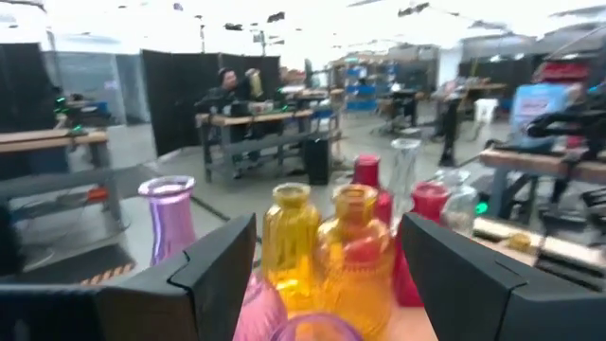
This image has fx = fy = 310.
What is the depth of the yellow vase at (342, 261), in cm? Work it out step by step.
Actual span ≈ 5.9 cm
Endpoints: (314, 261), (393, 263)
Span in pixels = √((393 − 314)² + (263 − 261)²) = 79 px
Distance from the camera = focal length × actual span / span in pixels = 310 × 5.9 / 79 = 23.2 cm
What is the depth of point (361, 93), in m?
5.681
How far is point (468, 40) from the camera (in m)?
4.923
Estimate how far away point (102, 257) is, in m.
2.264
